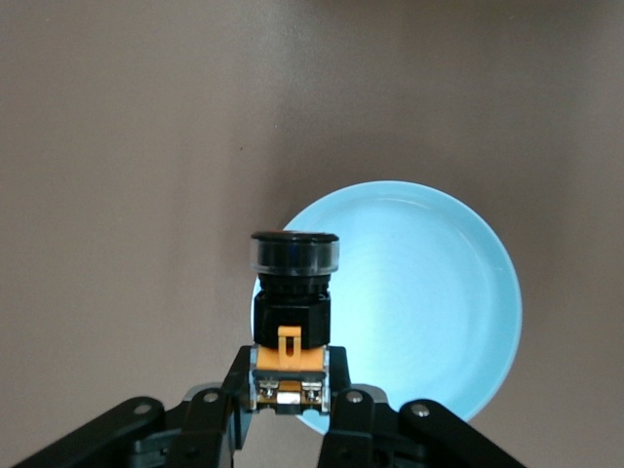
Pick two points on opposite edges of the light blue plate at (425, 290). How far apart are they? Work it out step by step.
Real size ≈ 17.8 cm
Edges: (373, 182), (467, 418)
Apparent size = √((467 - 373)² + (418 - 182)²) = 254 px
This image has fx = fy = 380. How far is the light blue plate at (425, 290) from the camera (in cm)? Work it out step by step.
Depth = focal length · real size / apparent size = 380 · 17.8 / 254 = 26.6 cm
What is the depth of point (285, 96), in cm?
26.7
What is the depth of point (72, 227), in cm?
26.8
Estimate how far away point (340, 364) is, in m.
0.143
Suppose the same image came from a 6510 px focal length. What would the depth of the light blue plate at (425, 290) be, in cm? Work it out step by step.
Depth = focal length · real size / apparent size = 6510 · 17.8 / 254 = 456.2 cm
